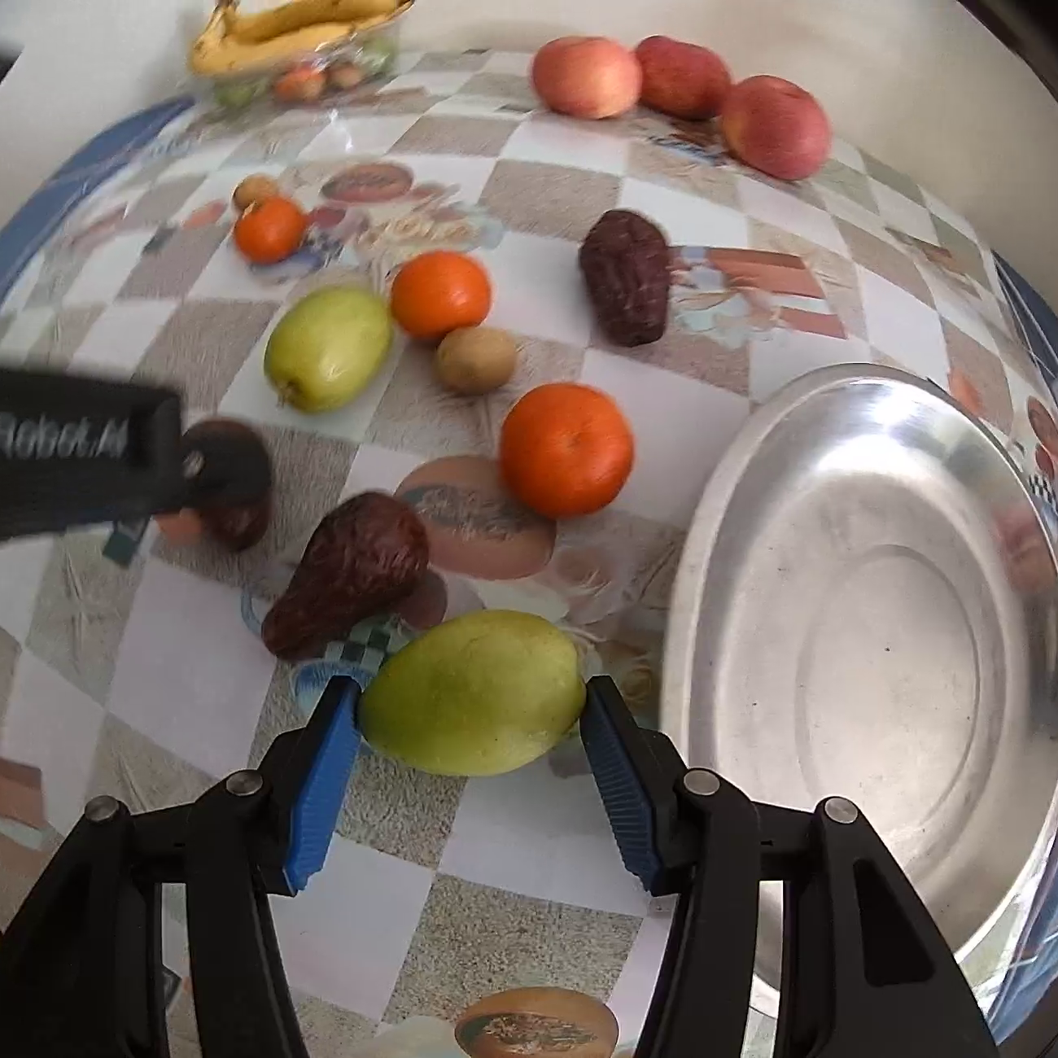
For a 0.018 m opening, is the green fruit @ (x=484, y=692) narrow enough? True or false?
false
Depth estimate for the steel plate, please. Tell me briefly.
The steel plate has a depth from the camera of 0.139 m.
